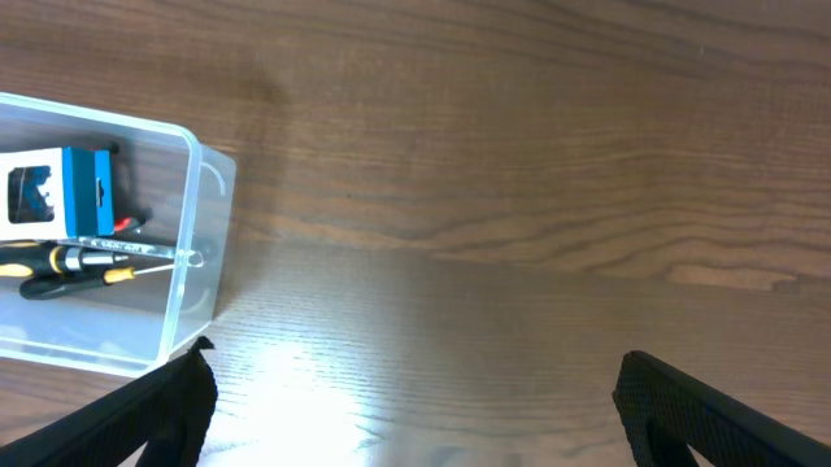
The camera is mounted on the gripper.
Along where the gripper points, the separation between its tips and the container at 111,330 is 25.1 cm.
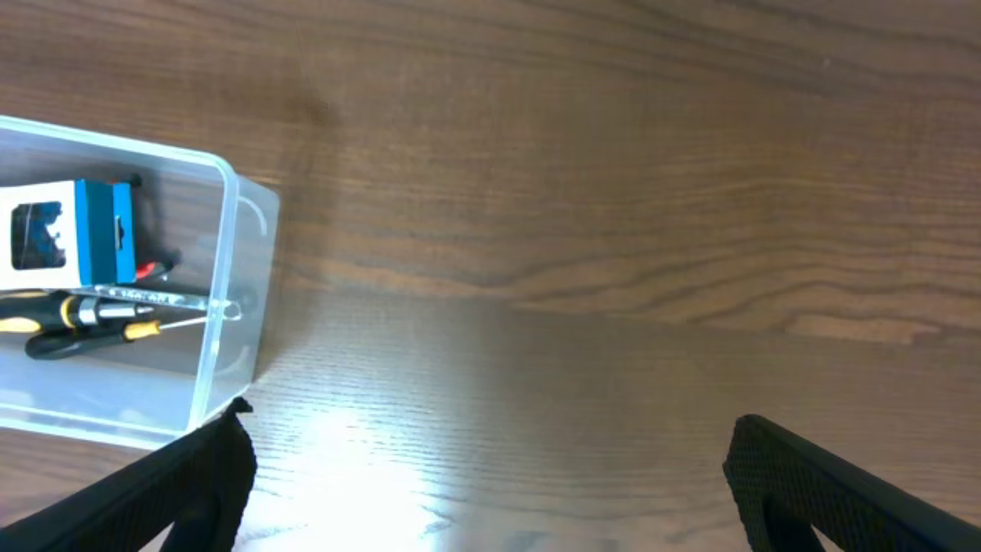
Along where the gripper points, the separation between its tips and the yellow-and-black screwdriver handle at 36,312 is 24.5 cm.
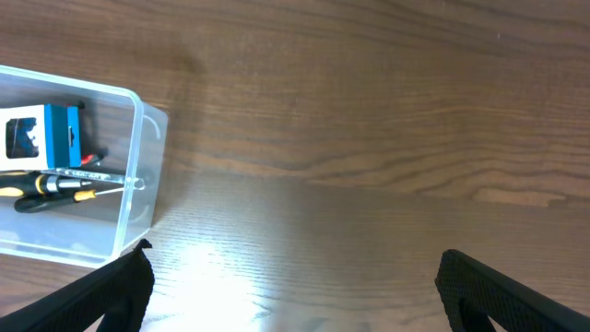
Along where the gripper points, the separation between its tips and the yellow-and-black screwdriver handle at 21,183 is 25.0 cm.
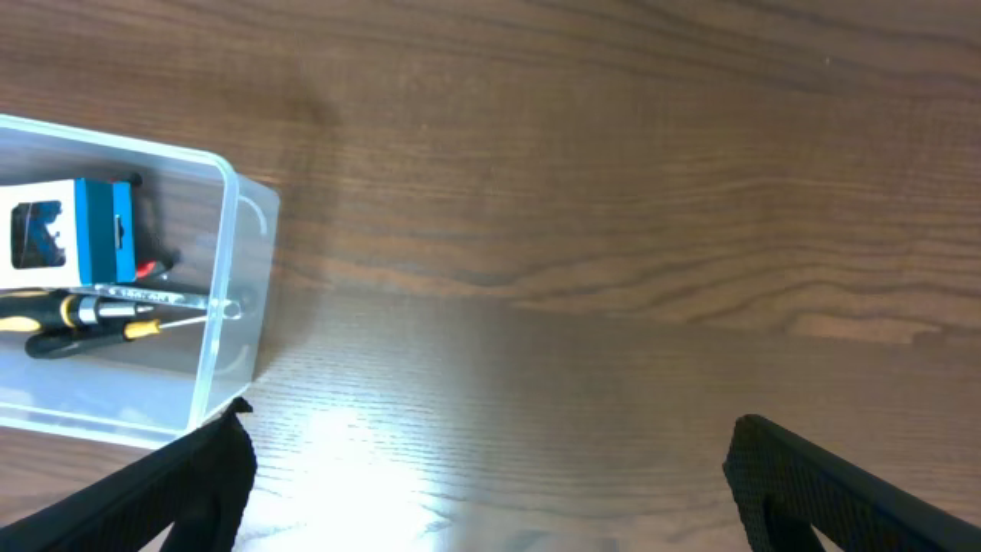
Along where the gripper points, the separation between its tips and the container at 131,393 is 25.0 cm.
